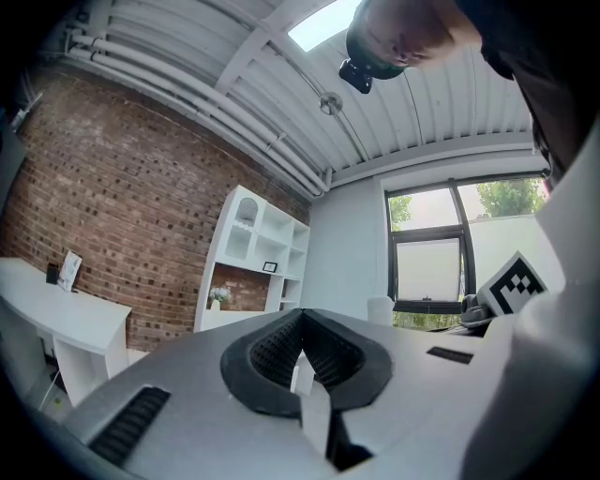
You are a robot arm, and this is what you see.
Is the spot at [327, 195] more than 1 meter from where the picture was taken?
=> yes
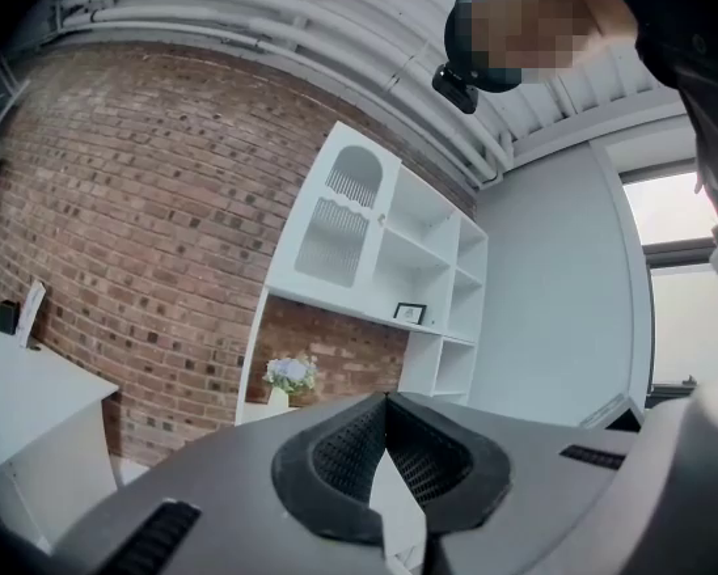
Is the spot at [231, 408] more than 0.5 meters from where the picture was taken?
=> yes
